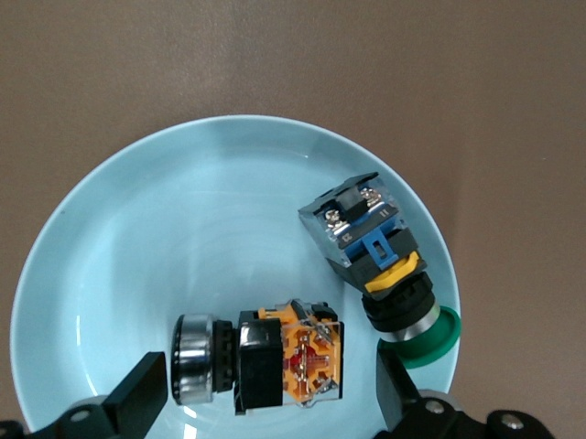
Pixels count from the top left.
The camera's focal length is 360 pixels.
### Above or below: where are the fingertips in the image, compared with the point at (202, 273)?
below

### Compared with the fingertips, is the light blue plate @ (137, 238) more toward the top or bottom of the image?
top

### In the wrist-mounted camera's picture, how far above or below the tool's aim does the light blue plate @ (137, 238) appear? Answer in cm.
5.6 up

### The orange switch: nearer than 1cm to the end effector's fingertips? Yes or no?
no

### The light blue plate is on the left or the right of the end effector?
left

